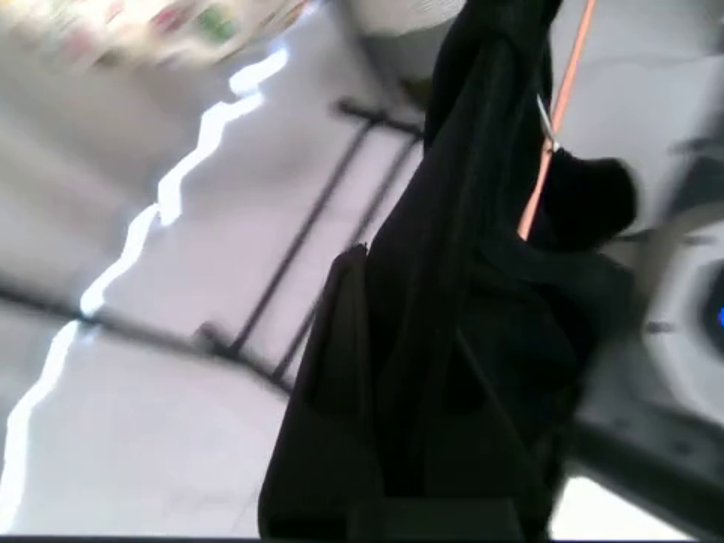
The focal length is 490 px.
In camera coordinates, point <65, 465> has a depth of 122.9 centimetres.
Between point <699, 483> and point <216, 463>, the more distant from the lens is point <216, 463>.
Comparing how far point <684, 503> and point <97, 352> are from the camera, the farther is point <97, 352>.
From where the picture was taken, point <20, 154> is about 106.7 centimetres away.
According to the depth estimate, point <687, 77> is 109.9 centimetres from the camera.
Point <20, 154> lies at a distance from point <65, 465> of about 79.5 centimetres.
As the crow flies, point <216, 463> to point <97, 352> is 48.5 centimetres.
